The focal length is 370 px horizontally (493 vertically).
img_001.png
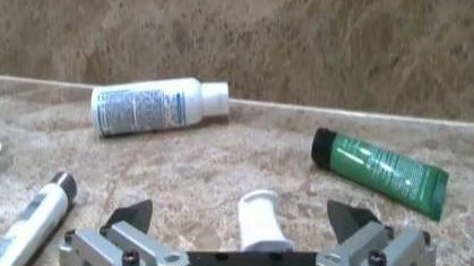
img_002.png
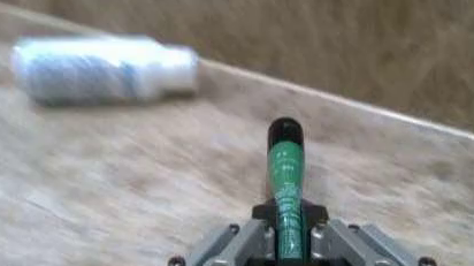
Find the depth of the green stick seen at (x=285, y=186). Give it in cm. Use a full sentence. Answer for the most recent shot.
The depth of the green stick seen at (x=285, y=186) is 20.8 cm.
